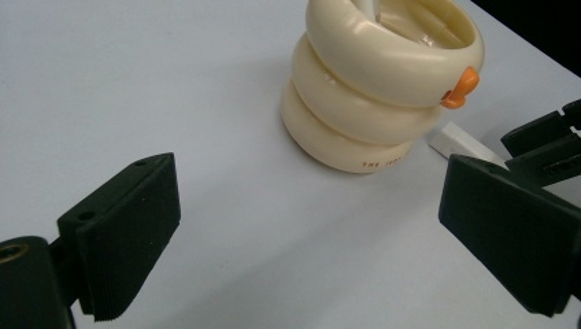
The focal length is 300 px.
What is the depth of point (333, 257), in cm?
17.4
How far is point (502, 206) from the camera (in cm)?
7.7
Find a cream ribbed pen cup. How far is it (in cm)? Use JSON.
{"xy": [388, 54], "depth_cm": 13.8}
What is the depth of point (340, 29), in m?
0.143
